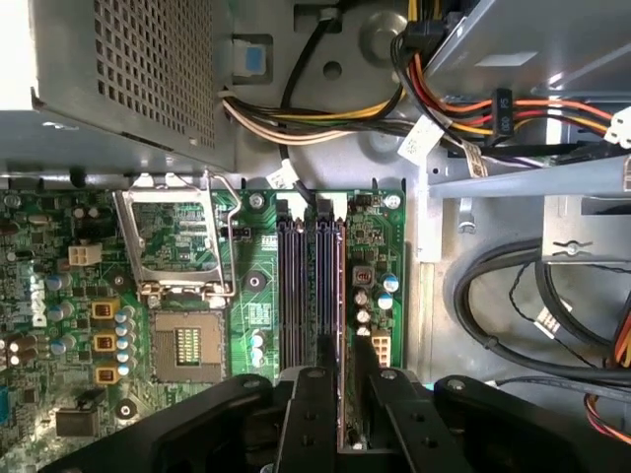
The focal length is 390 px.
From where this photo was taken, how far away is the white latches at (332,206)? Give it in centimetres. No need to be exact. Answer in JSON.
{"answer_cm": 19}
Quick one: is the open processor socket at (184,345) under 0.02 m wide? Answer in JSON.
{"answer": false}
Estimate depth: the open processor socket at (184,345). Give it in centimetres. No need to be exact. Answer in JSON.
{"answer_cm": 22}
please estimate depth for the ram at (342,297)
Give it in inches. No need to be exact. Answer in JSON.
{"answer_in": 8}
